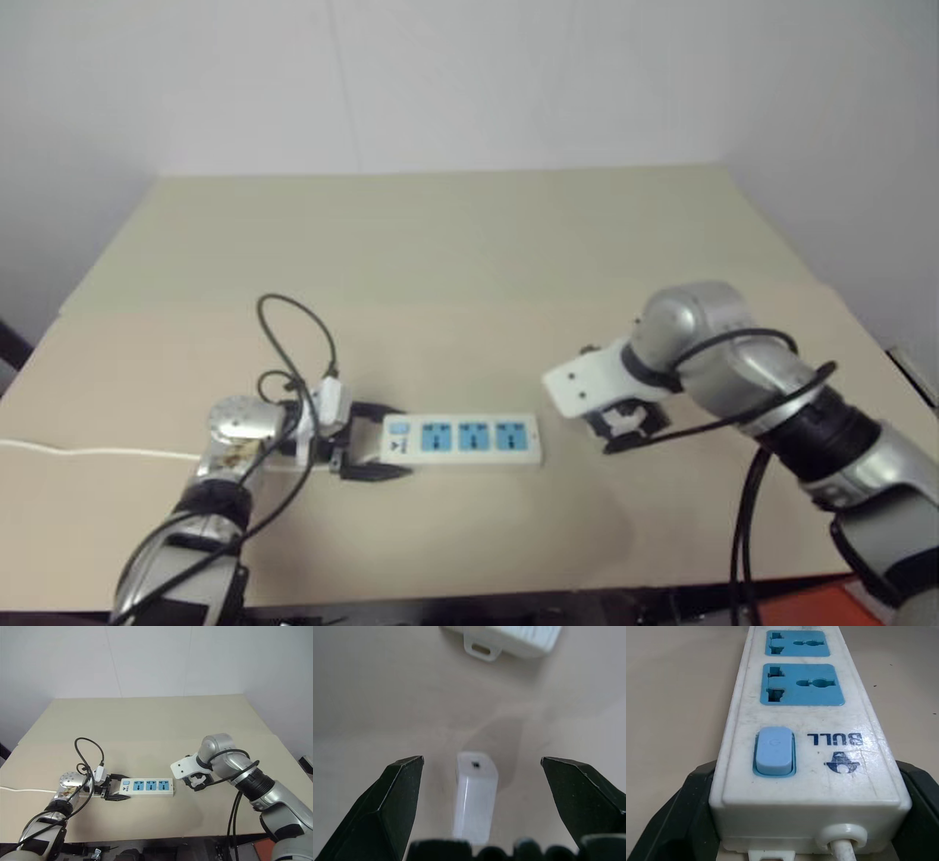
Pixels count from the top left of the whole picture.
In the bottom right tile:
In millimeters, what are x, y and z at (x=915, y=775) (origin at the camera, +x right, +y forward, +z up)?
(40, 77, -10)

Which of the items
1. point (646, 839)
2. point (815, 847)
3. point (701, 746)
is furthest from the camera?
point (701, 746)

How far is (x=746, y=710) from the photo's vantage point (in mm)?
95

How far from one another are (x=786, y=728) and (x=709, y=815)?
0.118ft

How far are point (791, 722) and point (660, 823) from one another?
0.167ft

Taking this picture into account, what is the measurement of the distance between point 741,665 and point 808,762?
67mm

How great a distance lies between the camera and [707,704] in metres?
0.152

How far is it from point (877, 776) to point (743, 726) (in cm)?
4.6

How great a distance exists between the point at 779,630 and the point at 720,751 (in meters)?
0.098

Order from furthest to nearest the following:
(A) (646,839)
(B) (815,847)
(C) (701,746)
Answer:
(C) (701,746)
(B) (815,847)
(A) (646,839)

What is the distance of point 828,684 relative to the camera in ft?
0.359

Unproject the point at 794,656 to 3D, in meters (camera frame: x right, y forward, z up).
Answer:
(0.006, 0.124, 0.043)

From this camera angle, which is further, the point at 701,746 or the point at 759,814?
the point at 701,746

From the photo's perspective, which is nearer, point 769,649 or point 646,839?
point 646,839

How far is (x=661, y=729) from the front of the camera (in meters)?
0.137

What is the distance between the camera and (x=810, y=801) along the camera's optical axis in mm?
68

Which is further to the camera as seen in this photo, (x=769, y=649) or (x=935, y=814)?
(x=769, y=649)

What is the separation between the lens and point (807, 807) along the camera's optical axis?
0.068 m

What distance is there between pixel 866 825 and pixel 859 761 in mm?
19

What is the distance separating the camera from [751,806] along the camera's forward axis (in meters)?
0.068

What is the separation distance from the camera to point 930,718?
144 millimetres

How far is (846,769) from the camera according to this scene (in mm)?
75

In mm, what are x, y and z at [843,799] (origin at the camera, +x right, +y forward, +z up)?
(16, 68, -15)
